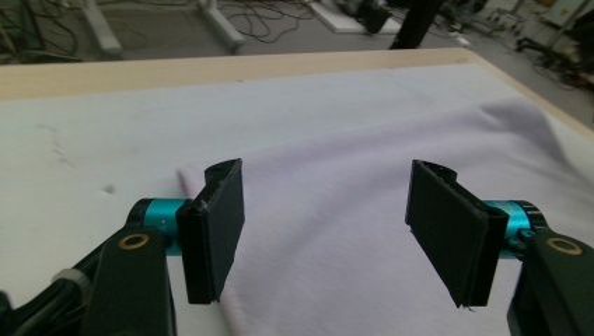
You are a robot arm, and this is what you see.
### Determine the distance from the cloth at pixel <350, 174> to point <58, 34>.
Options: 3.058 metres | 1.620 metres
1.620 metres

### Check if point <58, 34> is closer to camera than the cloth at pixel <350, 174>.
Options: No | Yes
No

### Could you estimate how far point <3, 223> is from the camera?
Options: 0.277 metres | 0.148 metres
0.148 metres

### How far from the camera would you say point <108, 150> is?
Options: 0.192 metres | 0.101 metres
0.192 metres

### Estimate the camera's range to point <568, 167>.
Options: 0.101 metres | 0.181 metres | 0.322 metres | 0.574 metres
0.322 metres

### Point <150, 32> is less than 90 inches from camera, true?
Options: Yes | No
Yes

